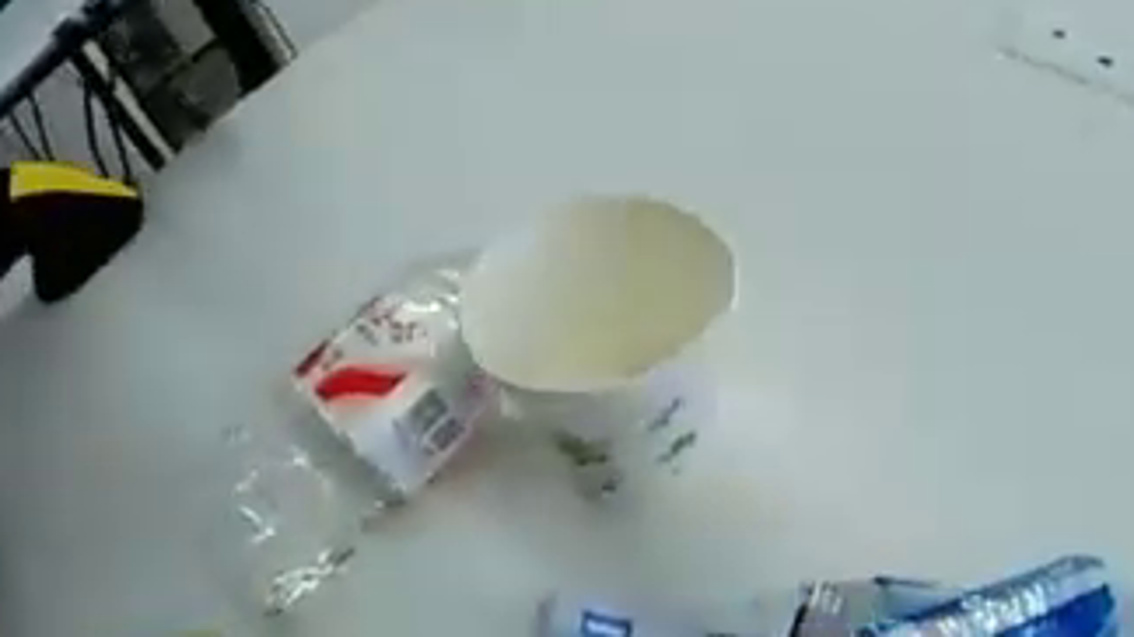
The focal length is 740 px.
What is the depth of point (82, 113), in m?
1.507
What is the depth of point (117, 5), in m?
0.383
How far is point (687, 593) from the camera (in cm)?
20.9
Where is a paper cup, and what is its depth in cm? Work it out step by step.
Position in the image: (586, 313)
Endpoints: (532, 224), (706, 426)
Size in pixels = √((706 - 532)² + (426 - 224)²) = 267 px
Actual size ≈ 7.6 cm
Distance from the camera = focal length × actual size / size in pixels = 740 × 7.6 / 267 = 21.1 cm
